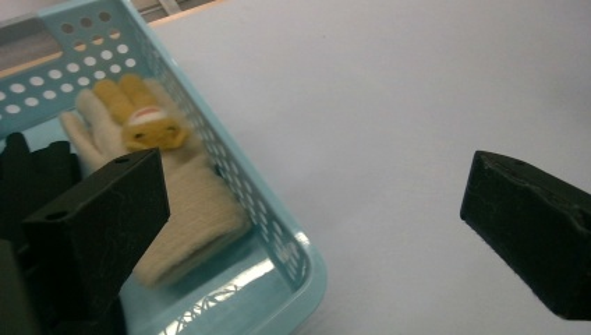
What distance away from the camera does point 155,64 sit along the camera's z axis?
25.2cm

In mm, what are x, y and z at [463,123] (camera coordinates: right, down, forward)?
(161, -41, 285)

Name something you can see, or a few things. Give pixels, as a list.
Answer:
- perforated light-blue plastic basket [230,173]

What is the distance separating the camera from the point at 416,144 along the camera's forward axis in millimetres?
273

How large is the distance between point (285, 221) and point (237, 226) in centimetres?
5.7

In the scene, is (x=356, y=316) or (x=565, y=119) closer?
(x=356, y=316)

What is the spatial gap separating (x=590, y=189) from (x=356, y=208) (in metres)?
0.197

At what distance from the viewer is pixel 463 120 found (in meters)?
0.287

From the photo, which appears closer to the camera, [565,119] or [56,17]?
[56,17]

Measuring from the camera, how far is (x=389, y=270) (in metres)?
0.214

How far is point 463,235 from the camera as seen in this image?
9.03 inches

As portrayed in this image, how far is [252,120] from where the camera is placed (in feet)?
0.932

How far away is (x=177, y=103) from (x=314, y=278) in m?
0.182

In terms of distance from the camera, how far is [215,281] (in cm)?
20.4

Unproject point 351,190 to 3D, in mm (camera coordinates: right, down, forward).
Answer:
(47, 19, 247)

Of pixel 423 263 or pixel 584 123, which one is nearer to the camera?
pixel 423 263

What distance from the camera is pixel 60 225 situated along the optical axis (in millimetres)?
56

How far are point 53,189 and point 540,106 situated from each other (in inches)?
16.82
